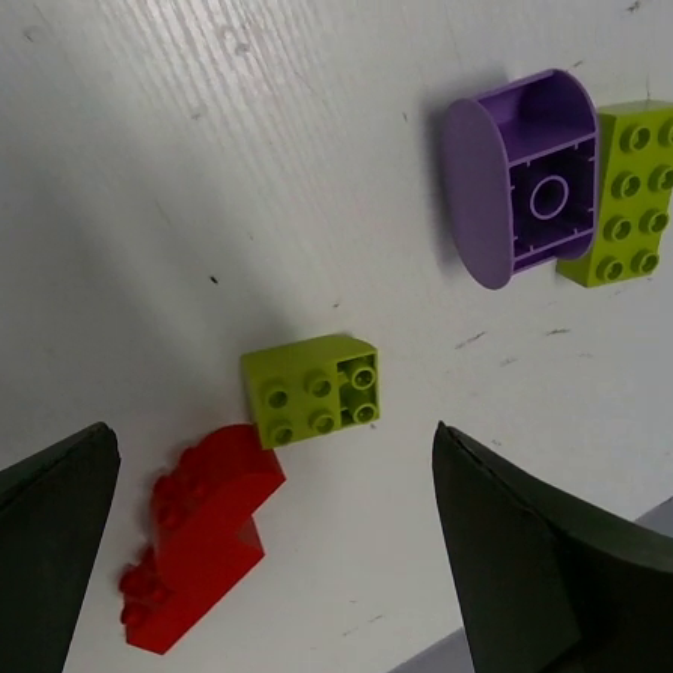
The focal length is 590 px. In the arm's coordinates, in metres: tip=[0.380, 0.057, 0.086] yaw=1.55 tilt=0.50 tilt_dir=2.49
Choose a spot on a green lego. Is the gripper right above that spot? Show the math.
Green lego: at (313, 387)
Spot straight below the gripper: (217, 324)
Offset right in the picture ~ 0.029 m
Offset up in the picture ~ -0.019 m
Picture right, in the arm's axes = (cos(yaw), sin(yaw)) = (cos(1.55), sin(1.55)) = (0.021, 1.000)
Picture up, in the arm's axes = (-sin(yaw), cos(yaw)) = (-1.000, 0.021)
Move = offset right * picture right + offset up * picture up = 0.029 * (0.021, 1.000) + (-0.019) * (-1.000, 0.021) = (0.020, 0.029) m
Target = tip + move = (0.380, 0.057) + (0.020, 0.029) = (0.400, 0.086) m
Distance to move = sqrt(0.020**2 + 0.029**2) = 0.035 m
Lined up (within 0.02 m)? 0.035 >= 0.02, so no
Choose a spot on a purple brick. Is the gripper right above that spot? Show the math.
Purple brick: at (520, 142)
Spot straight below the gripper: (217, 324)
Offset right in the picture ~ 0.088 m
Offset up in the picture ~ 0.063 m
Picture right, in the arm's axes = (cos(yaw), sin(yaw)) = (cos(1.55), sin(1.55)) = (0.021, 1.000)
Picture up, in the arm's axes = (-sin(yaw), cos(yaw)) = (-1.000, 0.021)
Move = offset right * picture right + offset up * picture up = 0.088 * (0.021, 1.000) + 0.063 * (-1.000, 0.021) = (-0.061, 0.089) m
Target = tip + move = (0.380, 0.057) + (-0.061, 0.089) = (0.319, 0.146) m
Distance to move = sqrt((-0.061)**2 + 0.089**2) = 0.108 m
Lined up (within 0.02 m)? 0.108 >= 0.02, so no
